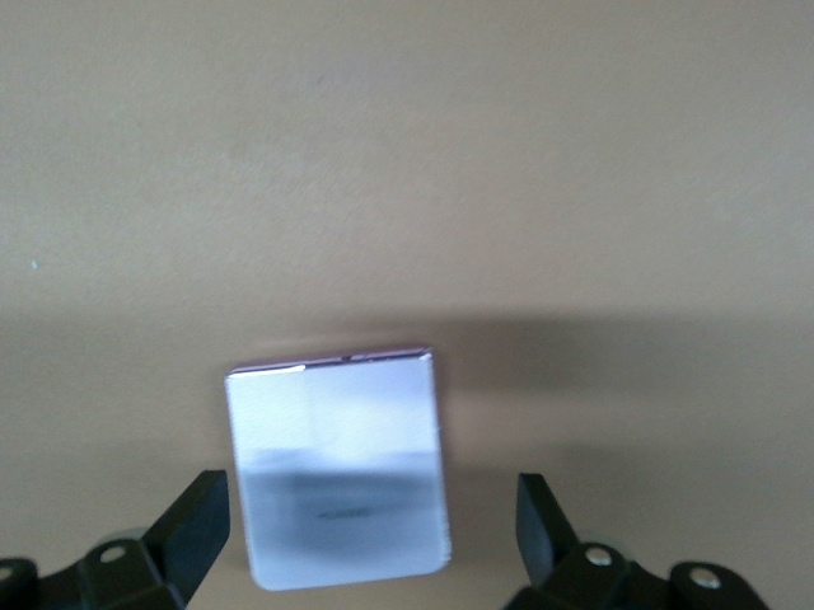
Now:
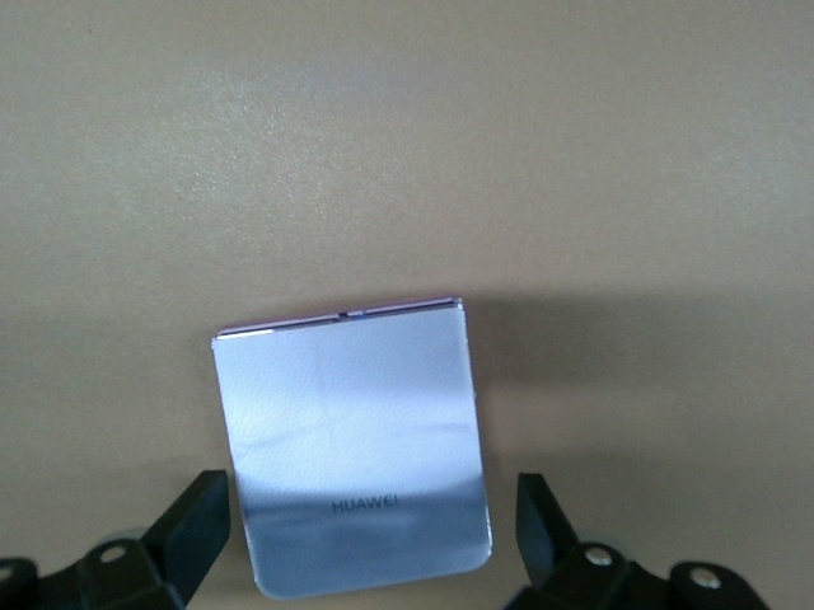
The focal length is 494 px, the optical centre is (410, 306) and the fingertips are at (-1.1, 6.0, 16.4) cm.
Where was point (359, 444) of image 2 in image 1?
[341, 465]
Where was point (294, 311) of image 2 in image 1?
[292, 354]
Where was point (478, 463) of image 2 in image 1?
[438, 484]
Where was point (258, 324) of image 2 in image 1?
[263, 365]
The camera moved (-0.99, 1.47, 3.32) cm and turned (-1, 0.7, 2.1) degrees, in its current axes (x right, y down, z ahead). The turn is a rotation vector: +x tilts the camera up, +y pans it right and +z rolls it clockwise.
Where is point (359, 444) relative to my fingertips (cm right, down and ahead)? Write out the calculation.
Match in image 1: (341, 465)
Lens distortion: small
Corrected for the turn = (341, 465) rotated by (1, -0.7, -2.1) degrees = (341, 458)
Shift in x = 341 - 359 = -18 px
Pixels from centre = 341 - 410 = -69 px
Depth = (focal length * move right - pixels from centre * move ahead) / shift = (494 * (-0.99) - (-69) * 3.32) / (-18) = (-489.06 - (-229.08)) / (-18) = -259.98 / (-18) = 14.4 cm
Right of the camera = (x - centre x) * depth / focal length = (359 - 410) * 14.4 / 494 = -1.5 cm
Down from the camera = (y - centre y) * depth / focal length = (444 - 306) * 14.4 / 494 = 4.0 cm
From the fingertips = (right, down, depth) - fingertips = (-1.5, 4.0, 14.4) - (-1.1, 6.0, 16.4) = (-0.4, -2.0, -2.0) cm
Between the fingers? no
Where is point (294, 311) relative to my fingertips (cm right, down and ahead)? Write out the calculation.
Match in image 1: (292, 354)
Lens distortion: small
Corrected for the turn = (292, 354) rotated by (1, -0.7, -2.1) degrees = (287, 350)
Shift in y = 350 - 311 = 39 px
Pixels from centre = 350 - 306 = 44 px
Depth = (focal length * move down - pixels from centre * move ahead) / shift = (494 * 1.47 - 44 * 3.32) / 39 = (726.18 - 146.08) / 39 = 580.1 / 39 = 14.9 cm
Right of the camera = (x - centre x) * depth / focal length = (294 - 410) * 14.9 / 494 = -3.5 cm
Down from the camera = (y - centre y) * depth / focal length = (311 - 306) * 14.9 / 494 = 0.2 cm
From the fingertips = (right, down, depth) - fingertips = (-3.5, 0.2, 14.9) - (-1.1, 6.0, 16.4) = (-2.4, -5.8, -1.5) cm
Between the fingers? no
